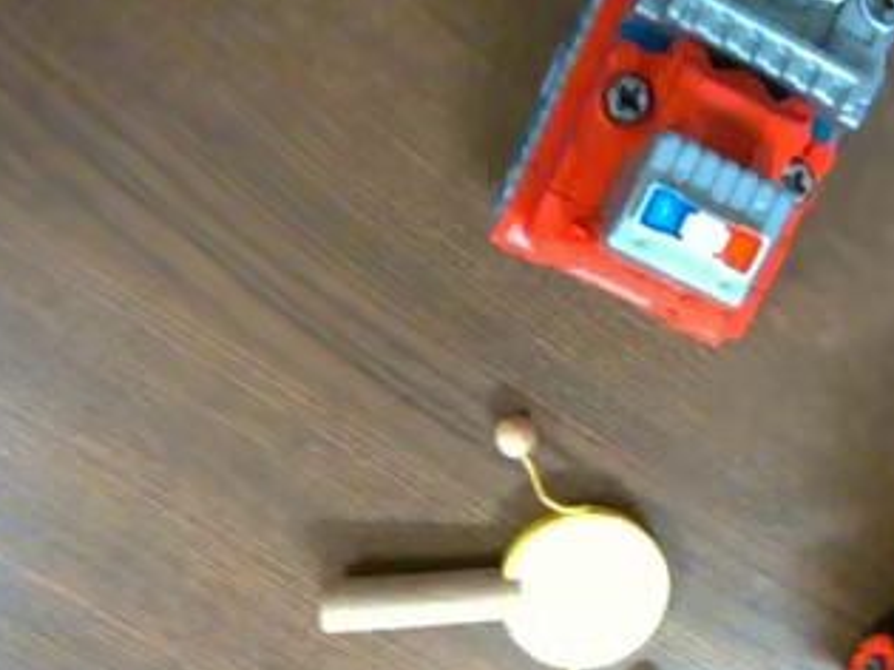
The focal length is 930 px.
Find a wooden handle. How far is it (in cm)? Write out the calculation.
Location: (452, 597)
Opposite edges: (323, 607), (518, 593)
Size in pixels = √((518 − 323)² + (607 − 593)²) = 196 px
Physical size ≈ 5.6 cm
Distance from the camera = focal length × physical size ÷ size in pixels = 930 × 5.6 ÷ 196 = 26.6 cm
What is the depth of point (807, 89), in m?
0.192
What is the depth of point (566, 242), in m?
0.203
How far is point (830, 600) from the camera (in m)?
0.291
